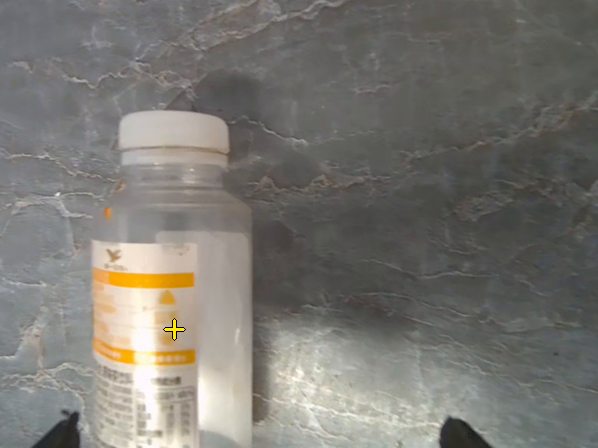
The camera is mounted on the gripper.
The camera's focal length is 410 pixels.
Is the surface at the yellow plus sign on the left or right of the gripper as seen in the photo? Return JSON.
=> {"estimate": "left"}
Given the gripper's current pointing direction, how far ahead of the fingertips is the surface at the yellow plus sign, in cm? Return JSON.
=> {"estimate_cm": 3.8}
